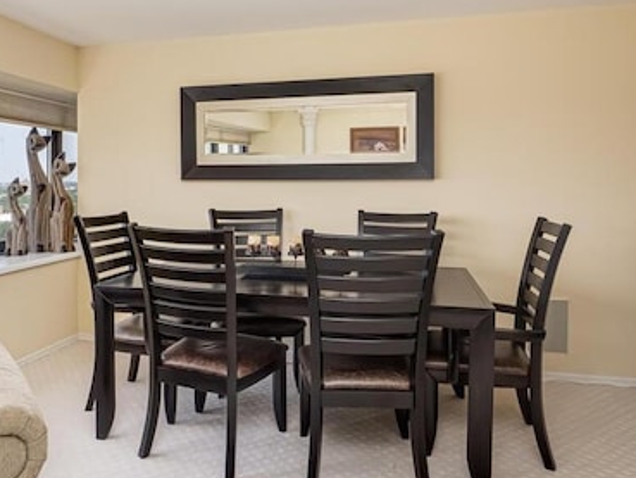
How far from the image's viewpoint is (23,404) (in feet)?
4.51

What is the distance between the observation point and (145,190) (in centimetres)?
408

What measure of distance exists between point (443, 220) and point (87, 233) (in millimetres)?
2209

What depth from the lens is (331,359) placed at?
244cm

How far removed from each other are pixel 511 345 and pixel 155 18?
280cm

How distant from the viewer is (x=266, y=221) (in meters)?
3.68

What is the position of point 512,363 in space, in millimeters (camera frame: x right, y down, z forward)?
(833, 525, 2554)

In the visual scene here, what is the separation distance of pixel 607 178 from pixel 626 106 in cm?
45

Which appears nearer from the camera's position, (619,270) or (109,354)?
(109,354)

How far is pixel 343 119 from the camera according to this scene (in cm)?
375

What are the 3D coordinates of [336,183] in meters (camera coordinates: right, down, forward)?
(0.12, -0.39, 3.81)

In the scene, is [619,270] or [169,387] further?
[619,270]

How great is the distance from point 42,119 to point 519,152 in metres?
3.51

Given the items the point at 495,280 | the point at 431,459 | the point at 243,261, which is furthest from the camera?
the point at 495,280

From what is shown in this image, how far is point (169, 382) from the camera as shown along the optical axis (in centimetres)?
247

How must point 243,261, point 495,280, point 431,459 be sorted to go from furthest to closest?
point 495,280, point 243,261, point 431,459

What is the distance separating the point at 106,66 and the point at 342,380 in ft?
10.2

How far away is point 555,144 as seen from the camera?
3537 mm

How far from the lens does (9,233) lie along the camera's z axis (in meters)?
3.91

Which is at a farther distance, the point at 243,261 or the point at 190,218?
the point at 190,218

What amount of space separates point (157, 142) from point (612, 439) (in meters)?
3.30

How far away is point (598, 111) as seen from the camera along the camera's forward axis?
3.47 m

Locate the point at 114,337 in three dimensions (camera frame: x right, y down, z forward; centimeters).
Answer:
(-101, 48, 271)
